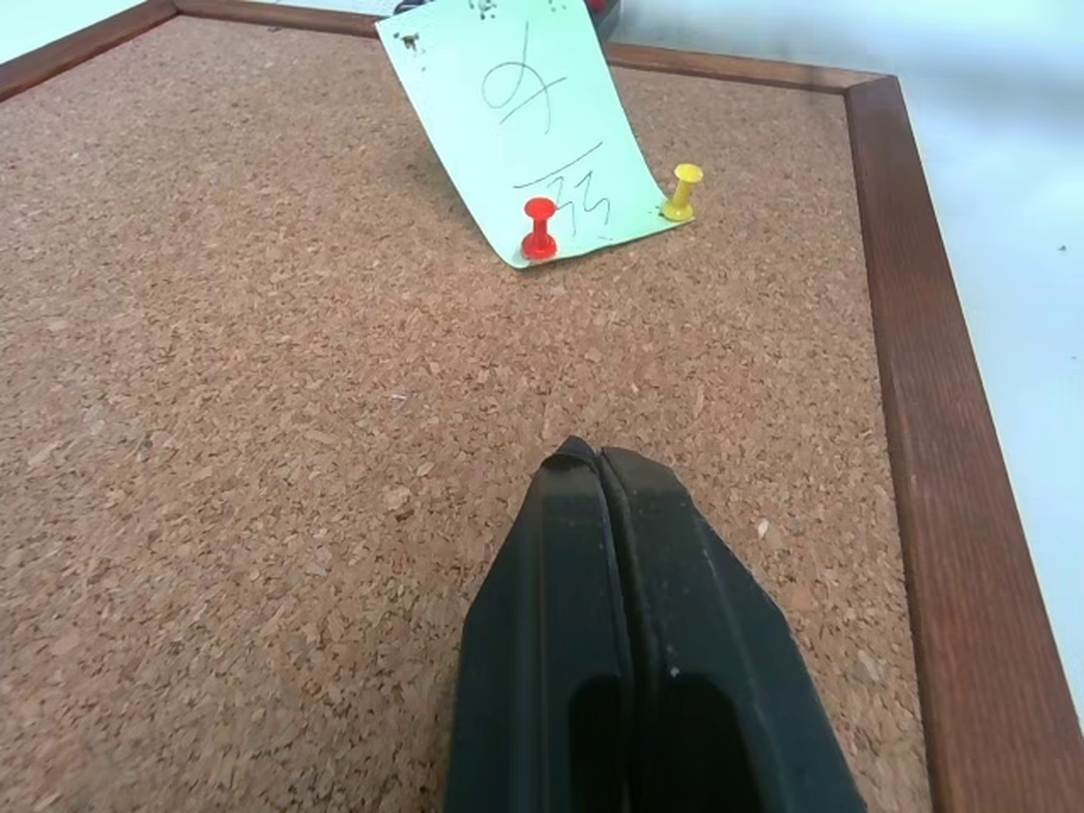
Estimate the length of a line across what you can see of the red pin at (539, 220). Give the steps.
True span ≈ 1.4 cm
Edge pixels: (539, 197), (539, 261)
Span in the image = 261 - 197 = 64 px
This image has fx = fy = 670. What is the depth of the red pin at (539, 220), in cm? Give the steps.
Distance from the camera = focal length × true span / span in the image = 670 × 1.4 / 64 = 14.7 cm
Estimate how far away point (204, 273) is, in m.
0.148
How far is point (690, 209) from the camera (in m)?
0.169
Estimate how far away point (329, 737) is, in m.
0.082
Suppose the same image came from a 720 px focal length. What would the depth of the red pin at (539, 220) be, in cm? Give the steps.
Distance from the camera = focal length × true span / span in the image = 720 × 1.4 / 64 = 15.7 cm
